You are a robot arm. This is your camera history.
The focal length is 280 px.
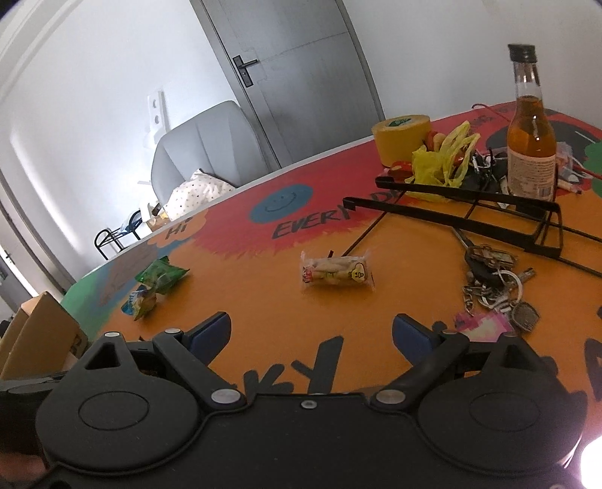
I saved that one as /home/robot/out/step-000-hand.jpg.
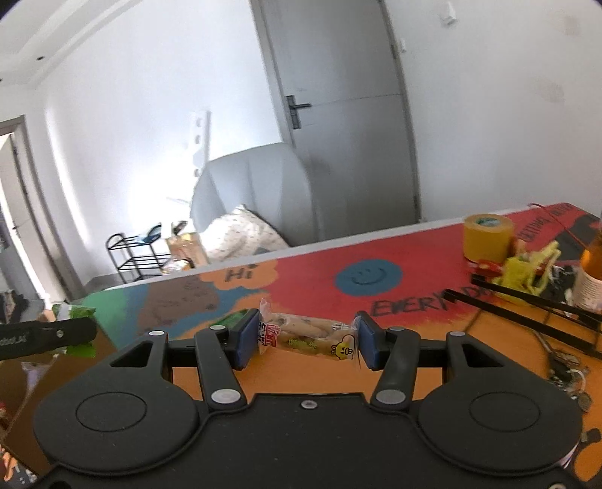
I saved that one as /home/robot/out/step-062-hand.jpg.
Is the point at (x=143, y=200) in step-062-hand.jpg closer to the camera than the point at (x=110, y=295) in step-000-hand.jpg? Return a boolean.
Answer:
False
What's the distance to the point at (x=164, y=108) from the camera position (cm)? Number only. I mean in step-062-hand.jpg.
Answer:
165.2
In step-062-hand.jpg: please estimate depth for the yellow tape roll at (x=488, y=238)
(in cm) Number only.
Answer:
32.2
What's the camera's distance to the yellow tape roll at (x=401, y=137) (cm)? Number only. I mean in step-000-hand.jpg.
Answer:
30.5
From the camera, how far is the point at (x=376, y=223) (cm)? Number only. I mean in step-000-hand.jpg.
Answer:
26.5
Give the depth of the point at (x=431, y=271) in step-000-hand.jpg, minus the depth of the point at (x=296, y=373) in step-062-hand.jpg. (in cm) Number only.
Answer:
-6.4
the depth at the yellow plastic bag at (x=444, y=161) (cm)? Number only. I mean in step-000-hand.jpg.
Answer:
24.7
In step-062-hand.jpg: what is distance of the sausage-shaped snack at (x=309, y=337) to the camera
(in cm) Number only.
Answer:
12.4
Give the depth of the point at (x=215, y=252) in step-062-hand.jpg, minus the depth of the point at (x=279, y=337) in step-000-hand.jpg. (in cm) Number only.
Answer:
72.9
